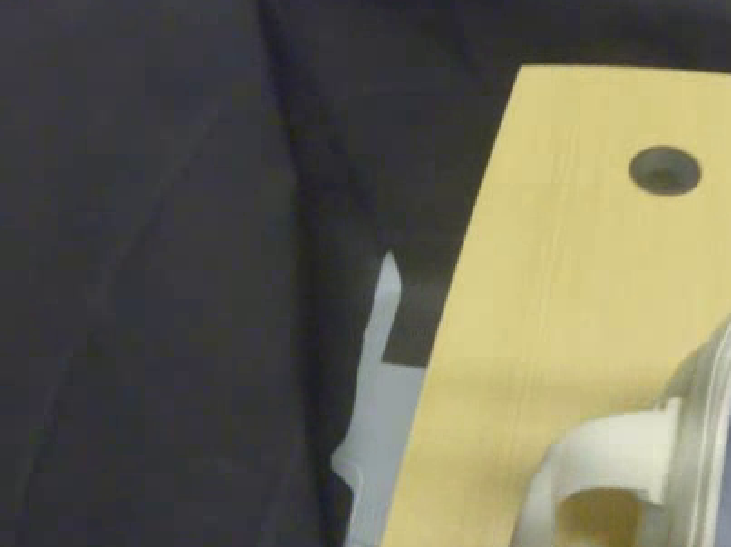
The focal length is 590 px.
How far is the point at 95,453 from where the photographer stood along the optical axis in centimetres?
60.1

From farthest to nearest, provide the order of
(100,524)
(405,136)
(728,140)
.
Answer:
(405,136) → (100,524) → (728,140)

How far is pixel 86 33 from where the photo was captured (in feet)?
1.845

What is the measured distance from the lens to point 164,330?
0.712 meters

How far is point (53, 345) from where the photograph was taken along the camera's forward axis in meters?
0.570

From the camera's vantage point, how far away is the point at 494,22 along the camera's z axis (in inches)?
29.42

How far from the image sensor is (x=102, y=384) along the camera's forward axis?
624mm

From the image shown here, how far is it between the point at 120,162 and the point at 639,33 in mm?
686

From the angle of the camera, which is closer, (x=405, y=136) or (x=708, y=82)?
(x=708, y=82)

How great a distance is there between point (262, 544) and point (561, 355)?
683mm

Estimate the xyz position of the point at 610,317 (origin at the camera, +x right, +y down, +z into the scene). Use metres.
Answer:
(0.177, 0.036, 0.390)

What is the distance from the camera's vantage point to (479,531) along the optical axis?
1.093ft

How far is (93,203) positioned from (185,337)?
24.0 cm

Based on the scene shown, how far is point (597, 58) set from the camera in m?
0.717

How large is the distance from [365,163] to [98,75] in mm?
581

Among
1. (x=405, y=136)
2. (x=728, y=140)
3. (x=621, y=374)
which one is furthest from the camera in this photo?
(x=405, y=136)

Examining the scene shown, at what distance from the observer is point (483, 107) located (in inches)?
34.70

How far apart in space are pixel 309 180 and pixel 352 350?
39.5 centimetres

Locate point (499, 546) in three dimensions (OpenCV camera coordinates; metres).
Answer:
(0.077, 0.198, 0.322)

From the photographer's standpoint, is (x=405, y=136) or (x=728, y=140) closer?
(x=728, y=140)

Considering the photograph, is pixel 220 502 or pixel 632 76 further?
pixel 220 502

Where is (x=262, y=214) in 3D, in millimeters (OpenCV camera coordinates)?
(-162, -103, 876)

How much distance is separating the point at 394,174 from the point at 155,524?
0.787m
